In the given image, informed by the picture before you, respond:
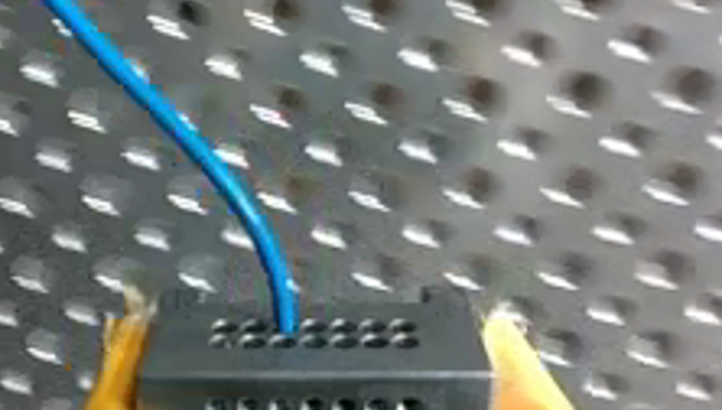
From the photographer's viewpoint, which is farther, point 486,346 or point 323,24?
point 323,24

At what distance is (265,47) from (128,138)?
37 mm

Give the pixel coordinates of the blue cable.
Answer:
(92, 43)

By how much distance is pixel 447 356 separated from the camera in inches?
4.52

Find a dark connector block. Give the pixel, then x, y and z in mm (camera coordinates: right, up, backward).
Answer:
[313, 372], at (-5, -19, -110)

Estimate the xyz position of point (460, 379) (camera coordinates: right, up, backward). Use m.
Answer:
(0.011, -0.020, -0.112)

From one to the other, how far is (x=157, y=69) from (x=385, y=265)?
6.6cm

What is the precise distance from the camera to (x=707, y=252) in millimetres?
213

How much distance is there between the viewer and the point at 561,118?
0.20m

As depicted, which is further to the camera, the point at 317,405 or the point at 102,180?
the point at 102,180

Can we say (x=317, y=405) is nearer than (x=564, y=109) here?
Yes

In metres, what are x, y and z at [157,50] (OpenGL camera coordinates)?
(-0.042, 0.032, -0.202)

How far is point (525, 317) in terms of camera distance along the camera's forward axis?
22.3 centimetres

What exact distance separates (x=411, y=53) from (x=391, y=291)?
5.5 cm

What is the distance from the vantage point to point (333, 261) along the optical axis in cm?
22.0

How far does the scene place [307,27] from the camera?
19.8 centimetres

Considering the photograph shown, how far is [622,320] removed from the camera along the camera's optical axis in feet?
0.73

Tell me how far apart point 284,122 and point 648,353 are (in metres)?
0.10

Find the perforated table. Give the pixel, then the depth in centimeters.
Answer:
[658, 125], 20.3 centimeters

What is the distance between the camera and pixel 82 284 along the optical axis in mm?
227
